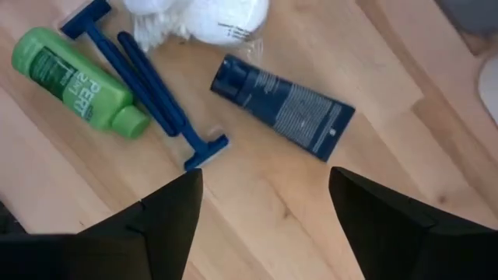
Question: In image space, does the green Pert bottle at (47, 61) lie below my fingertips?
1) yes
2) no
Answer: 2) no

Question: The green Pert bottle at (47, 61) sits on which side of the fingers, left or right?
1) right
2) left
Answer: 2) left

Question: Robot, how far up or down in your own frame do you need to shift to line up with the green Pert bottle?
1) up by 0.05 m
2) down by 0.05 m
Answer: 1) up by 0.05 m

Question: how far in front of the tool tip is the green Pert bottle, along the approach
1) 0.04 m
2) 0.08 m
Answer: 2) 0.08 m

